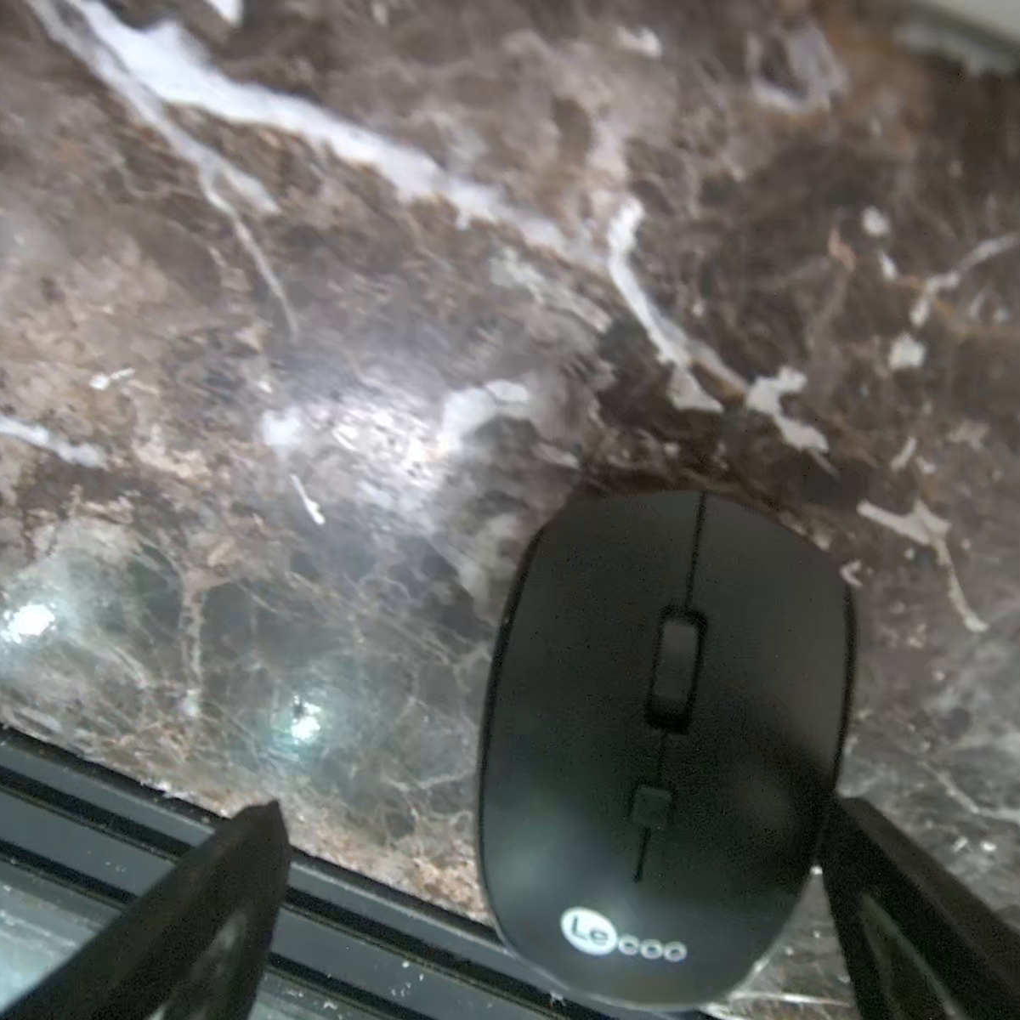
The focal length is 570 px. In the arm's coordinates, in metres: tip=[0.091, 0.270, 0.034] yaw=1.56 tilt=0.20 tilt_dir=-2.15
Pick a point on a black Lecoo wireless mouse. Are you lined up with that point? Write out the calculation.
Black Lecoo wireless mouse: at (660, 752)
Going straight down, the gripper lands at: (557, 832)
Gap right in the image ≈ 0.016 m
Gap up in the image ≈ 0.017 m
Image right, in the arm's axes = (cos(yaw), sin(yaw)) = (cos(1.56), sin(1.56)) = (0.011, 1.000)
Image up, in the arm's axes = (-sin(yaw), cos(yaw)) = (-1.000, 0.011)
Move = gap right · image right + gap up · image up = 0.016 · (0.011, 1.000) + 0.017 · (-1.000, 0.011) = (-0.017, 0.016) m
Target = tip + move = (0.091, 0.270) + (-0.017, 0.016) = (0.074, 0.286) m
Length of the move = √((-0.017)² + 0.016²) = 0.023 m
Lined up (within 0.02 m)? 0.023 ≥ 0.02, so no
